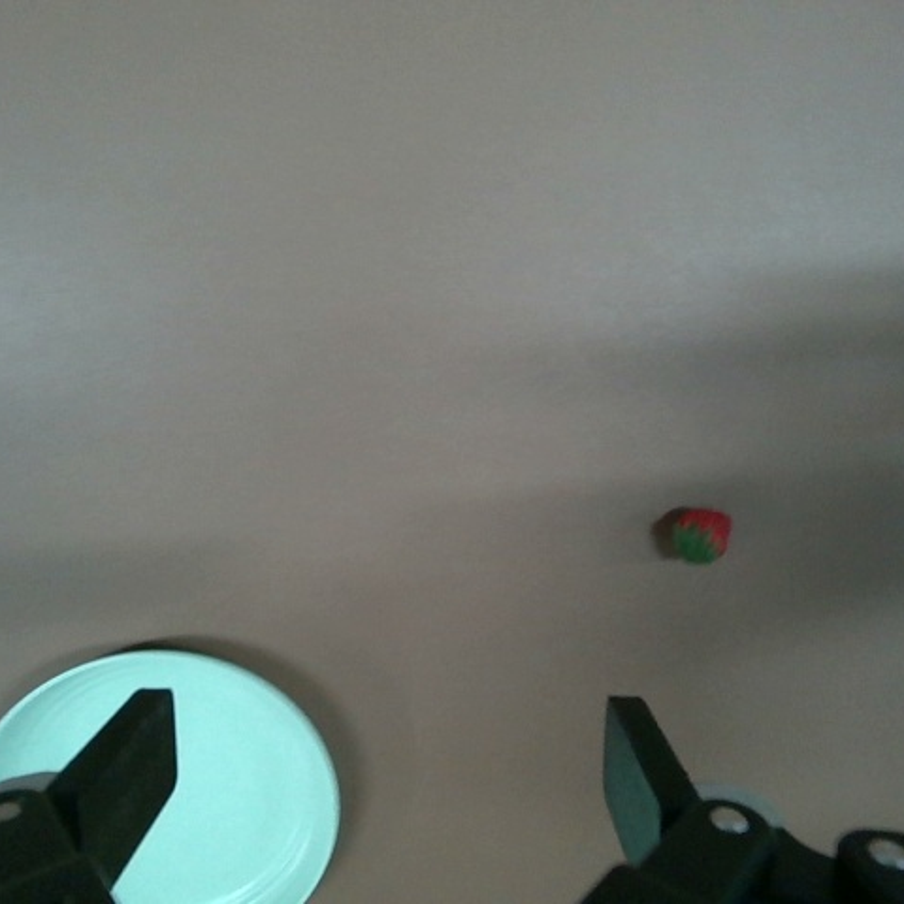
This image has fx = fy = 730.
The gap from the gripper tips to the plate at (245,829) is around 0.323 m.
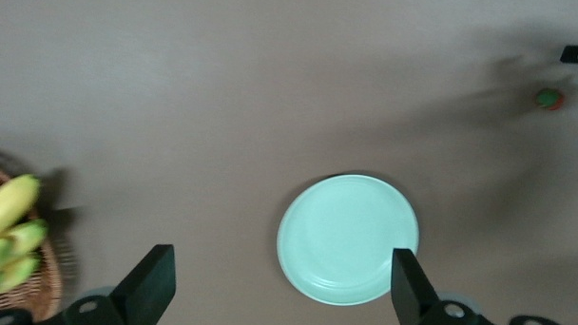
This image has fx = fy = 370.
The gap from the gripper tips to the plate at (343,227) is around 0.387 m.
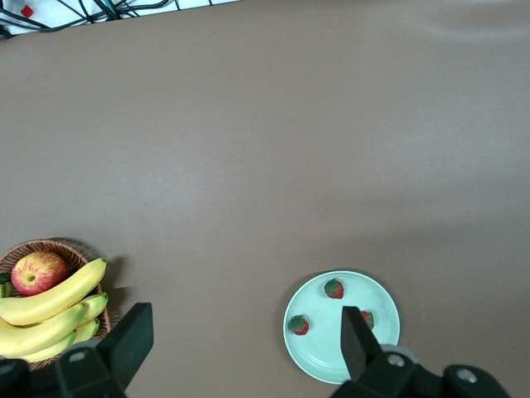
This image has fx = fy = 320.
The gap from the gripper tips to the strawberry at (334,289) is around 0.412 m.
